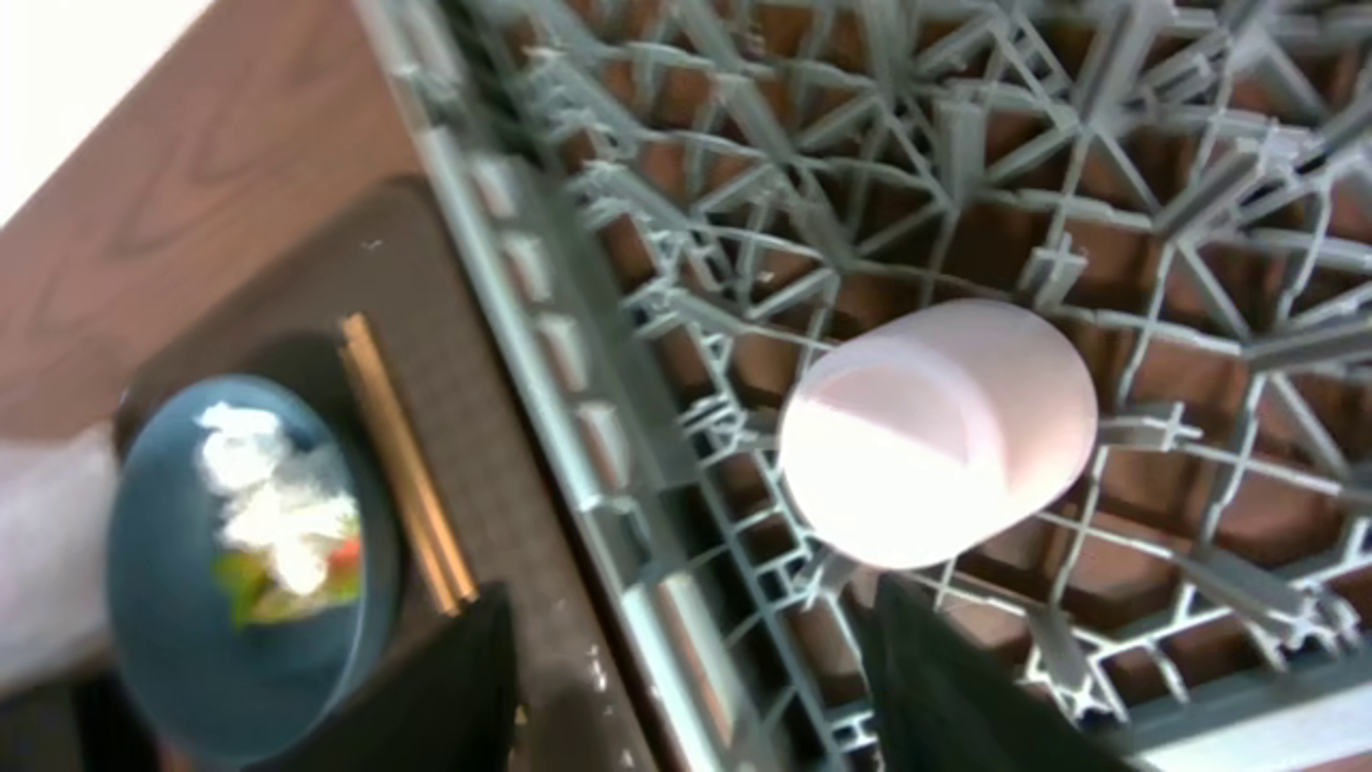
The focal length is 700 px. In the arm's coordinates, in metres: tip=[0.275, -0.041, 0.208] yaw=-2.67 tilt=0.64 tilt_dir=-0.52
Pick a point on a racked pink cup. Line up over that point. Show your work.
Racked pink cup: at (940, 414)
Where the gripper would land: (815, 551)
Offset right in the image ≈ 0.032 m
Offset up in the image ≈ 0.034 m
Image right, in the arm's axes = (cos(yaw), sin(yaw)) = (cos(-2.67), sin(-2.67)) = (-0.891, -0.454)
Image up, in the arm's axes = (-sin(yaw), cos(yaw)) = (0.454, -0.891)
Move = offset right × image right + offset up × image up = 0.032 × (-0.891, -0.454) + 0.034 × (0.454, -0.891) = (-0.013, -0.045) m
Target = tip + move = (0.275, -0.041) + (-0.013, -0.045) = (0.262, -0.086) m
Length of the move = √((-0.013)² + (-0.045)²) = 0.047 m
Lined up already (within 0.02 m)? 0.047 ≥ 0.02, so no
